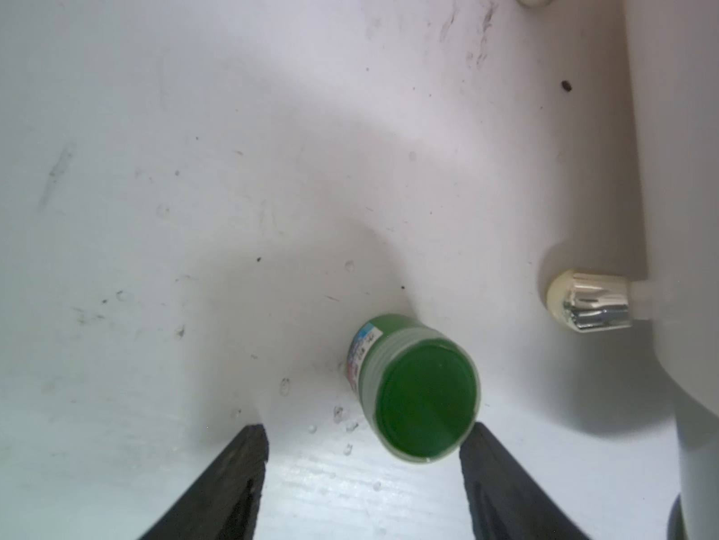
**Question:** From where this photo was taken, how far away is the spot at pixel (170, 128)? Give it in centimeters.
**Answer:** 9.0 centimeters

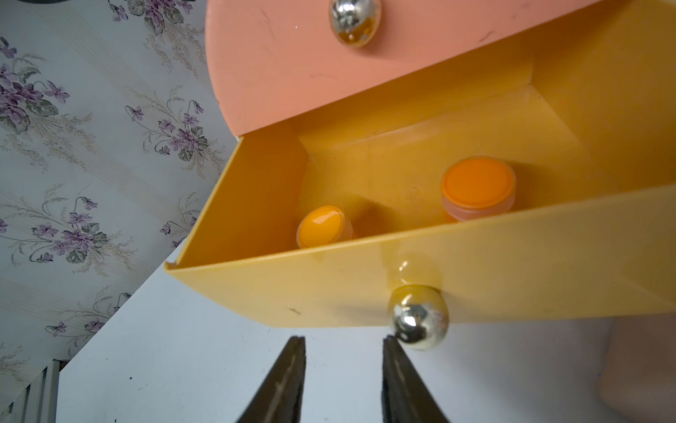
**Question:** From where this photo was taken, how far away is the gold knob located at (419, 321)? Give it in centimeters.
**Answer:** 8.9 centimeters

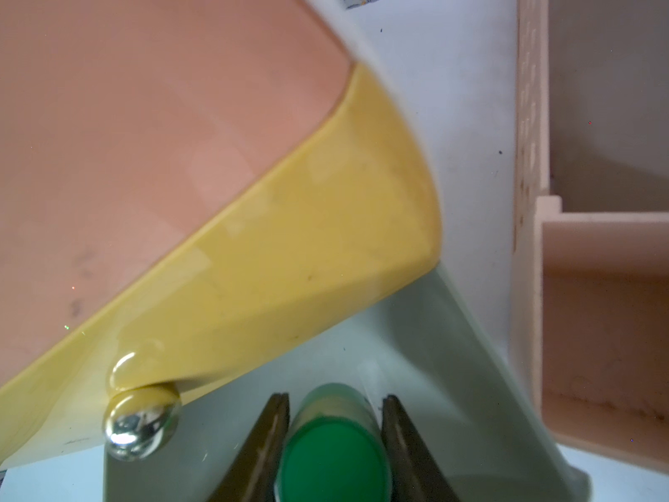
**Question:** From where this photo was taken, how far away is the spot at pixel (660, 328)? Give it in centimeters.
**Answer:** 14.0 centimeters

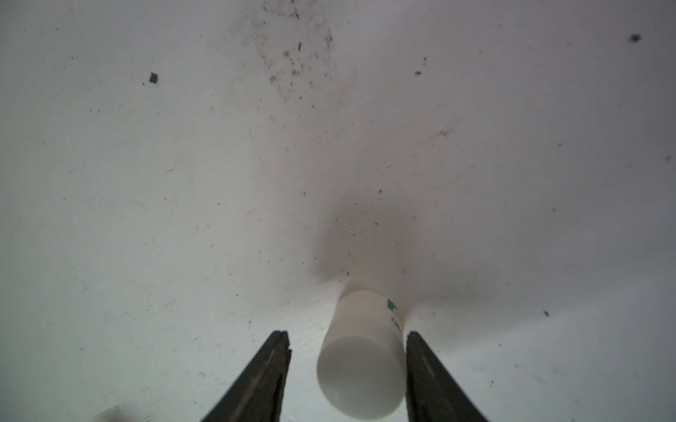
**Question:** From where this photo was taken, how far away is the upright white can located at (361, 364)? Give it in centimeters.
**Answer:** 8.2 centimeters

